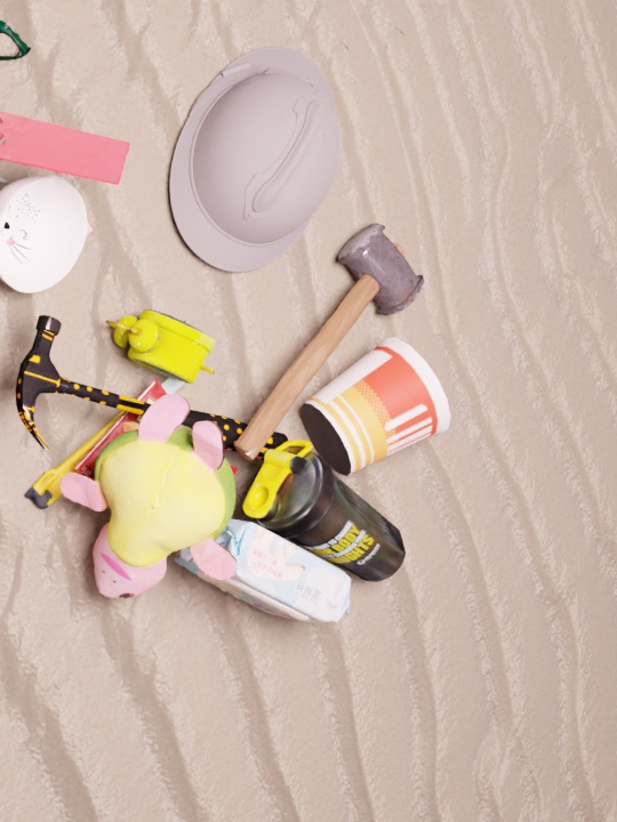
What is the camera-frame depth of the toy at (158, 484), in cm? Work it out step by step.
Opposite edges: (151, 404), (149, 588)
Actual size across the view ≈ 18.0 cm
Size in pixels = √((151 - 149)² + (588 - 404)²) = 184 px
Focal length ≈ 1050 px
Depth = focal length × actual size / size in pixels = 1050 × 18.0 / 184 = 102.7 cm
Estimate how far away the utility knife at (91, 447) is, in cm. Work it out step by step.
Opposite edges: (31, 502), (172, 385)
Actual size across the view ≈ 19.2 cm
Size in pixels = √((172 - 31)² + (502 - 385)²) = 183 px
Depth = focal length × actual size / size in pixels = 1050 × 19.2 / 183 = 110.2 cm
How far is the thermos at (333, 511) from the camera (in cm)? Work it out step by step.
Opposite edges: (256, 474), (405, 555)
Actual size across the view ≈ 18.3 cm
Size in pixels = √((405 - 256)² + (555 - 474)²) = 170 px
Depth = focal length × actual size / size in pixels = 1050 × 18.3 / 170 = 113.0 cm
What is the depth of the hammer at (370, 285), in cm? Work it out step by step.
Opposite edges: (234, 447), (413, 268)
Actual size across the view ≈ 27.6 cm
Size in pixels = √((413 - 234)² + (447 - 268)²) = 253 px
Depth = focal length × actual size / size in pixels = 1050 × 27.6 / 253 = 114.5 cm
